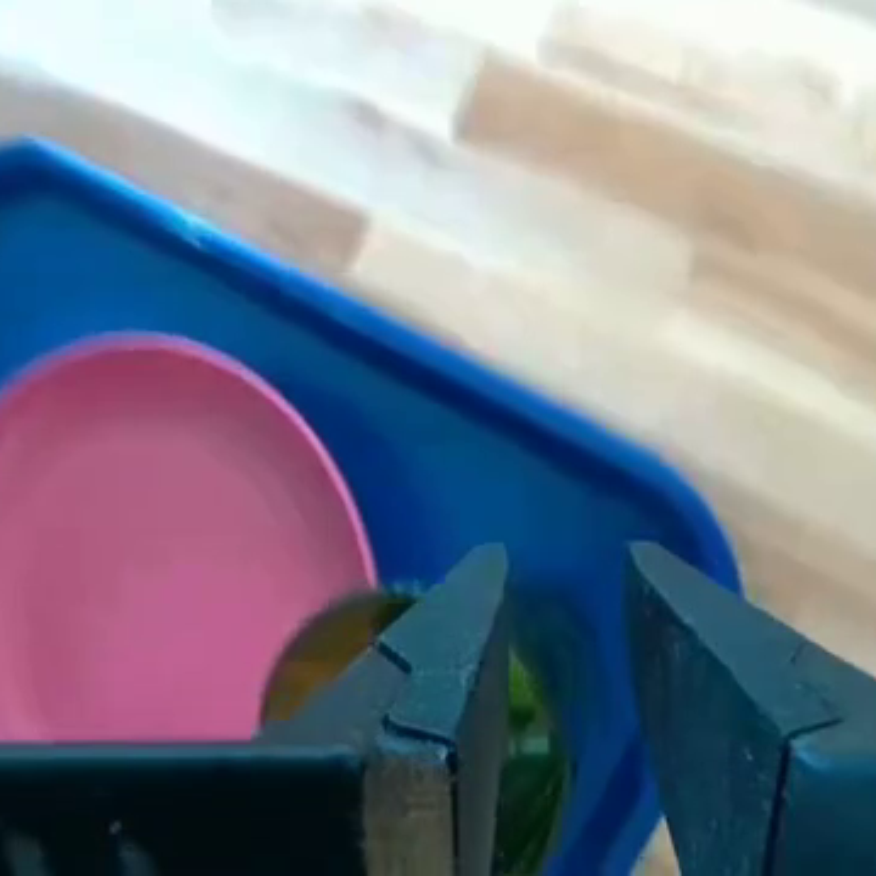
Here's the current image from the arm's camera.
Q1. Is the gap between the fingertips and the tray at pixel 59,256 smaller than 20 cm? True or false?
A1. false

